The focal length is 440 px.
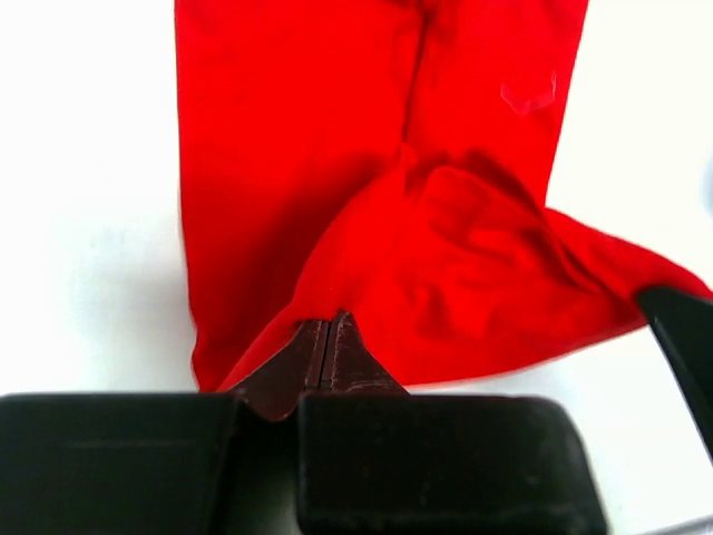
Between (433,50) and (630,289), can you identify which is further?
(433,50)

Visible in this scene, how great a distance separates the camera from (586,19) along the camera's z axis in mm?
274

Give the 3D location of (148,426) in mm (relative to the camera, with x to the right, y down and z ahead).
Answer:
(-15, 12, 34)

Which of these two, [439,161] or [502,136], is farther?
[502,136]

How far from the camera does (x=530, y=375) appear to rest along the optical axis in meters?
0.345

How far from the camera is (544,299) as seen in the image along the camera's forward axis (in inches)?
9.72

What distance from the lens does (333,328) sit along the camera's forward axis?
12.4cm

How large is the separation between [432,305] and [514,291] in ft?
0.155

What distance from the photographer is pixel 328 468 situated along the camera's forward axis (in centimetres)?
3.2

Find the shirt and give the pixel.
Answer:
[468,269]

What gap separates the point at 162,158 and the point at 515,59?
0.210 metres

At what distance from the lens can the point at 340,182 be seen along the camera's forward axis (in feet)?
0.799

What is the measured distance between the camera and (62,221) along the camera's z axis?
207 mm

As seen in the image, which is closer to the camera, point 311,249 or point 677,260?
point 311,249

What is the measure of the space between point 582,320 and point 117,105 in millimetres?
262

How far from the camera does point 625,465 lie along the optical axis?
16.91 inches

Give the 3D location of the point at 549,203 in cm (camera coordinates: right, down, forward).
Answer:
(14.1, -4.8, 30.5)

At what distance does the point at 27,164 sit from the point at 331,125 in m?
0.145
